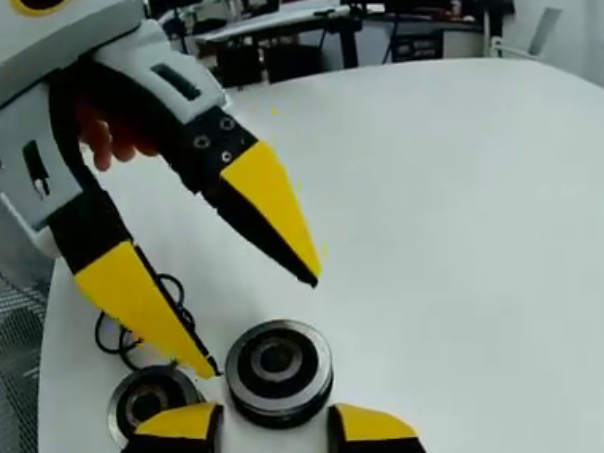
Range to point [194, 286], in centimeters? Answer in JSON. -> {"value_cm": 18.2}
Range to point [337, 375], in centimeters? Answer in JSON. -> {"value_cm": 13.4}
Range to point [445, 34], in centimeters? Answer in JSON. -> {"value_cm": 167.3}
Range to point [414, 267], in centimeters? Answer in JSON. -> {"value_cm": 17.8}
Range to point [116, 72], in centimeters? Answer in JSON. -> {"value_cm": 10.7}
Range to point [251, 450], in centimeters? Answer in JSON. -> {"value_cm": 10.9}
